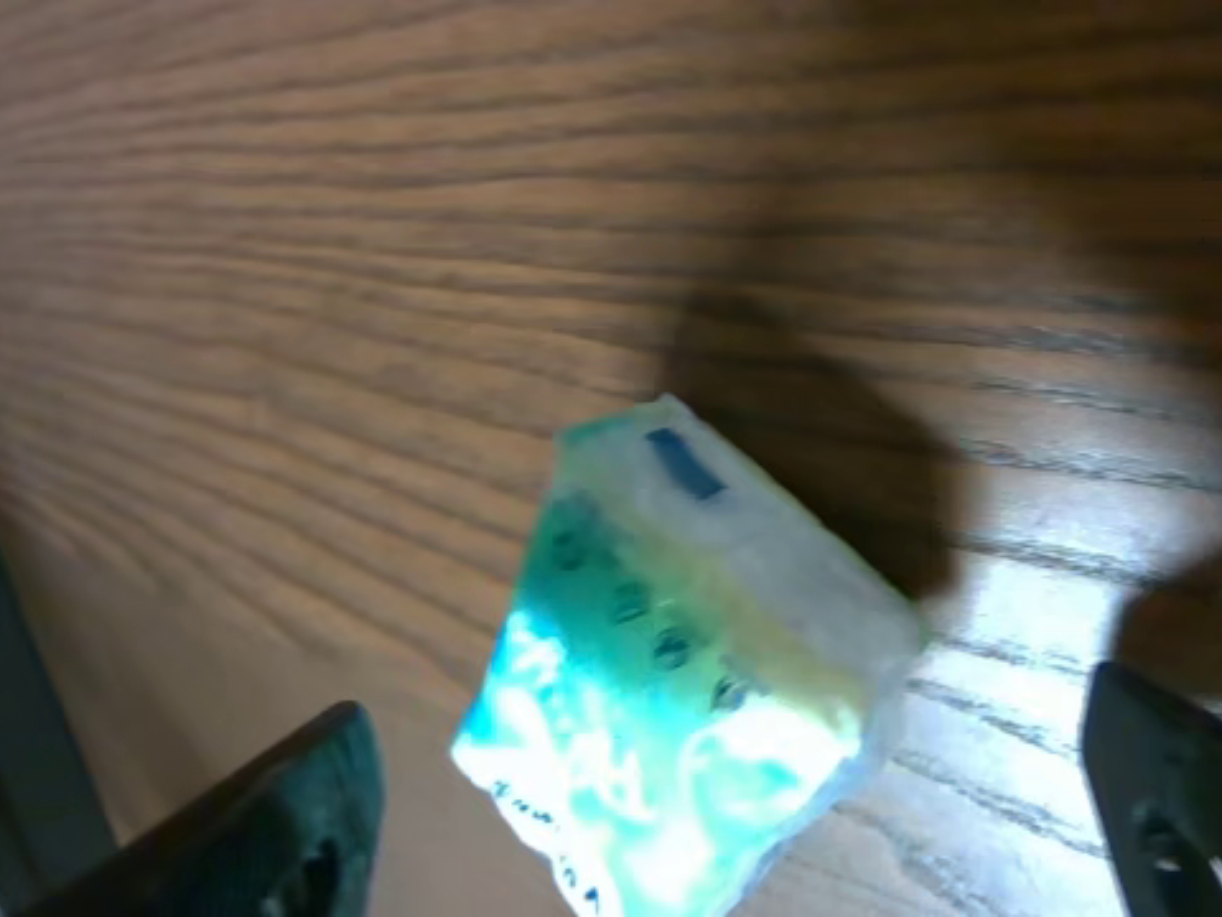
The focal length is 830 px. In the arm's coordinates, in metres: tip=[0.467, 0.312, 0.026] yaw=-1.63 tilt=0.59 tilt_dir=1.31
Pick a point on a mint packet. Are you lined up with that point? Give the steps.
Mint packet: at (678, 722)
Going straight down, the gripper lands at: (706, 758)
Offset right in the picture ≈ -0.001 m
Offset up in the picture ≈ 0.006 m
Picture right, in the arm's axes = (cos(yaw), sin(yaw)) = (cos(-1.63), sin(-1.63)) = (-0.059, -0.998)
Picture up, in the arm's axes = (-sin(yaw), cos(yaw)) = (0.998, -0.059)
Move = offset right · picture right + offset up · picture up = -0.001 · (-0.059, -0.998) + 0.006 · (0.998, -0.059) = (0.006, 0.001) m
New position = tip + move = (0.467, 0.312) + (0.006, 0.001) = (0.473, 0.313) m
Distance to move = √(0.006² + 0.001²) = 0.006 m
Lined up (within 0.02 m)? 0.006 < 0.02, so yes
